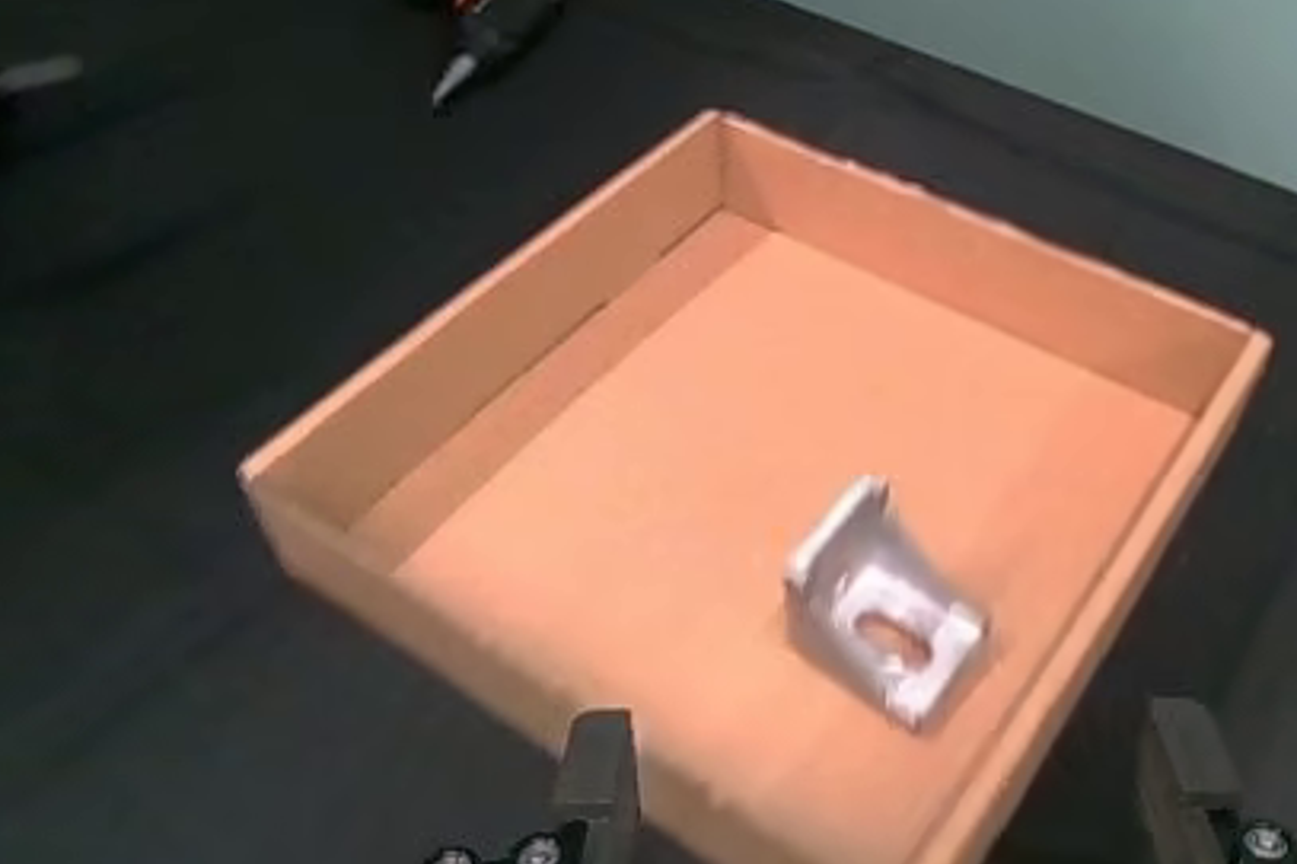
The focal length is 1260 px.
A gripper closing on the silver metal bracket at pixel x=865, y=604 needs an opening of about 3.7 cm.
